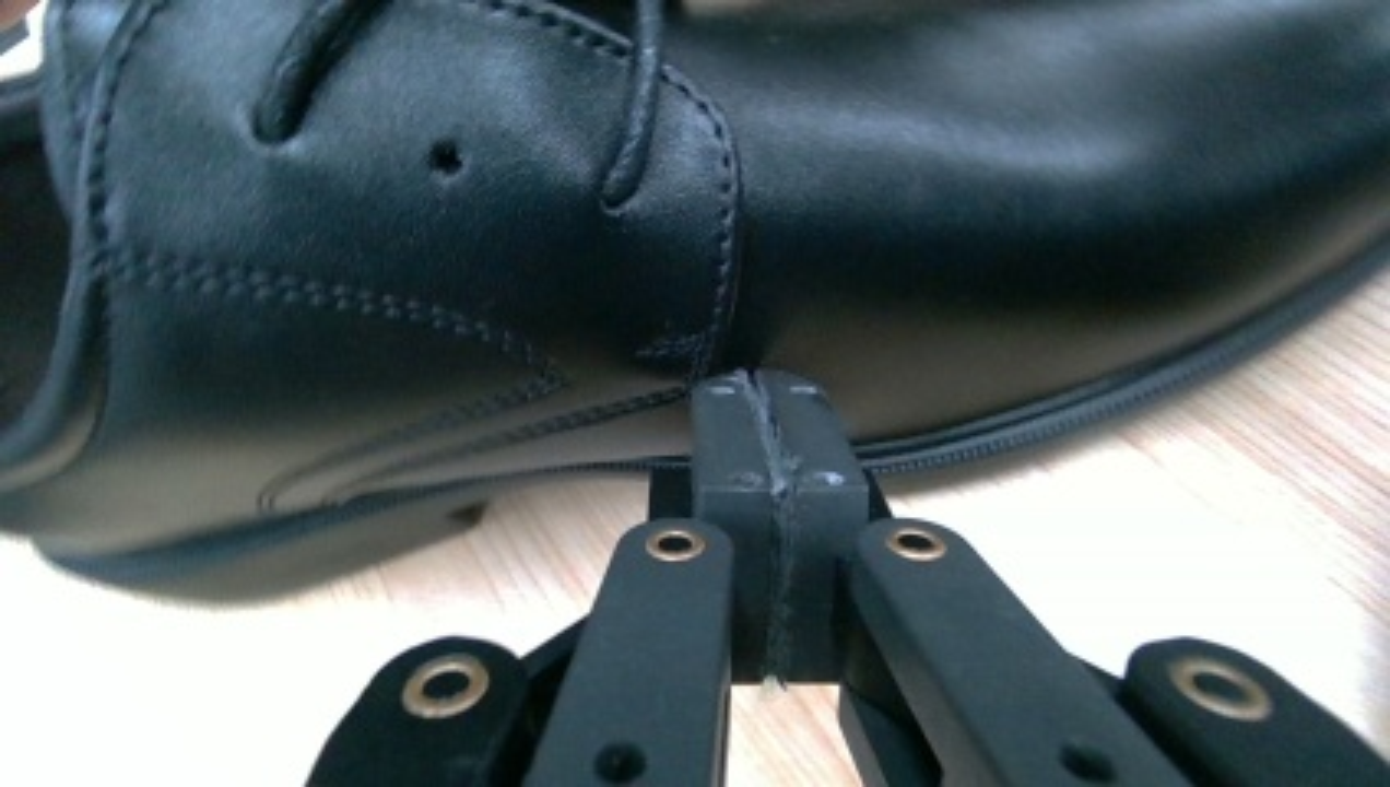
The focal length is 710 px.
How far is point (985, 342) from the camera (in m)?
0.103
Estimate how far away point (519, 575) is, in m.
0.153
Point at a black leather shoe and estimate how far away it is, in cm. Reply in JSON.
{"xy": [447, 224], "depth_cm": 8.3}
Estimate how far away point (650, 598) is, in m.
0.065
